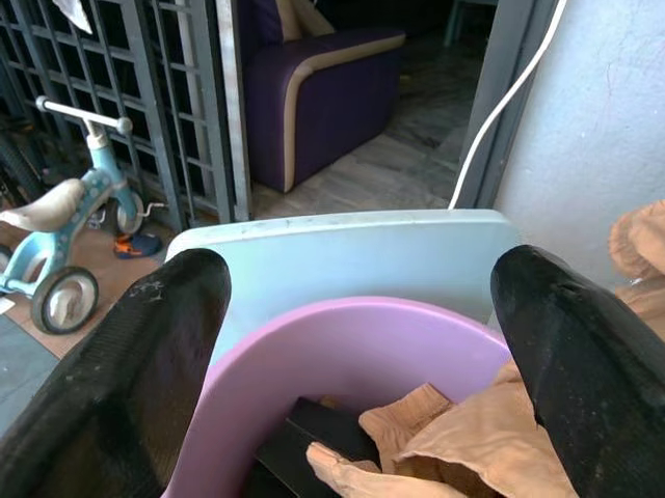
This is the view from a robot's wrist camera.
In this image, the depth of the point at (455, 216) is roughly 43.3 cm.
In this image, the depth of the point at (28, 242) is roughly 109.7 cm.
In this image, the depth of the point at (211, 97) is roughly 107.7 cm.
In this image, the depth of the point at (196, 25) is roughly 100.8 cm.
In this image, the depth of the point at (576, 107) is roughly 70.6 cm.
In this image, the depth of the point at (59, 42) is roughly 124.1 cm.
